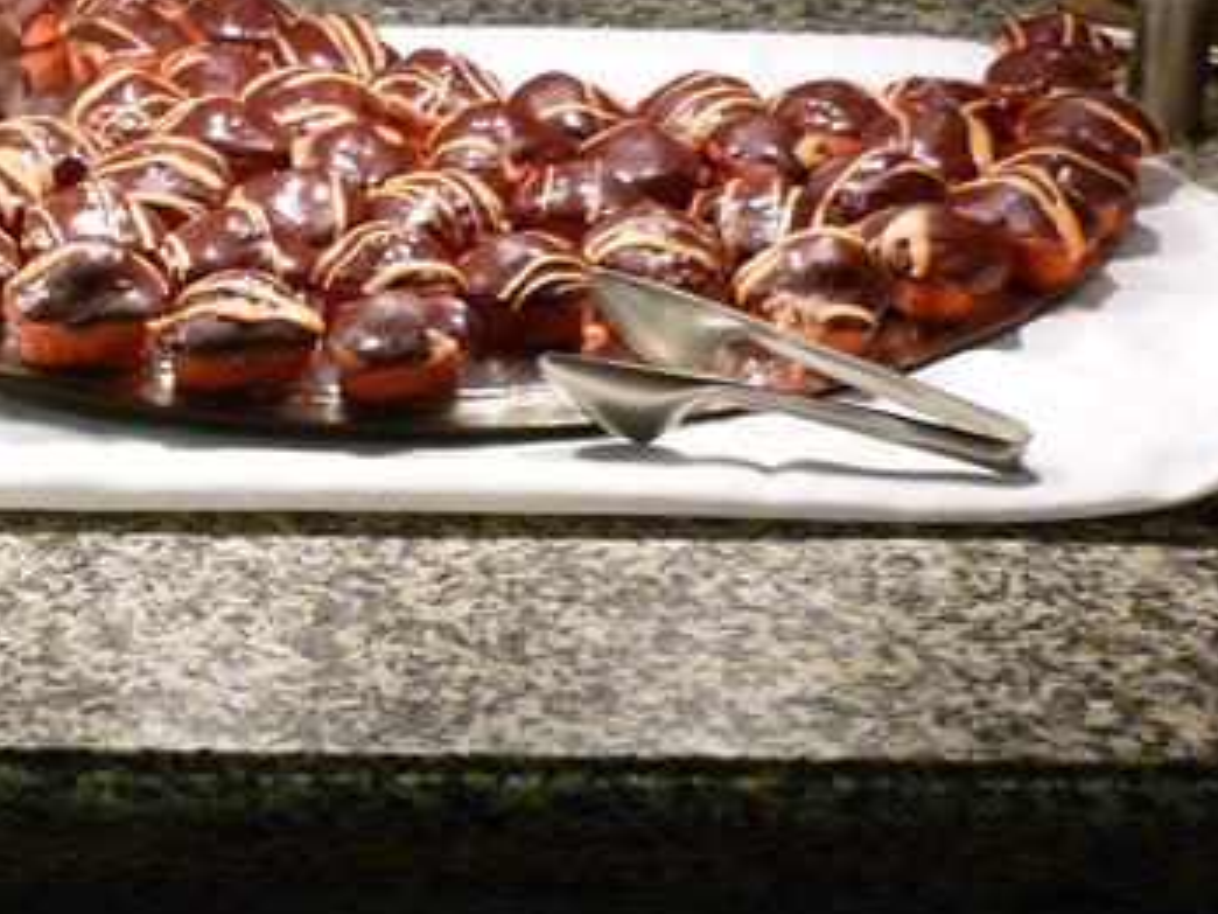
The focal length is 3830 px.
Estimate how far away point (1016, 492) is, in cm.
167.1
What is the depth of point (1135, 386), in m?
1.74
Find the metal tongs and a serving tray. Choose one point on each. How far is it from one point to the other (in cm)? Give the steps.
Metal tongs: at (705, 386), depth ≈ 169.3 cm
Serving tray: at (253, 411), depth ≈ 171.8 cm
Offset in the image plane ≈ 20.0 cm
Depth offset = 171.8 - 169.3 = 2.5 cm
Distance = sqrt(offset in the image plane^2 + depth offset^2) = sqrt(20.0^2 + 2.5^2) = 20.2 cm
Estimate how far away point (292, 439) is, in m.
1.72
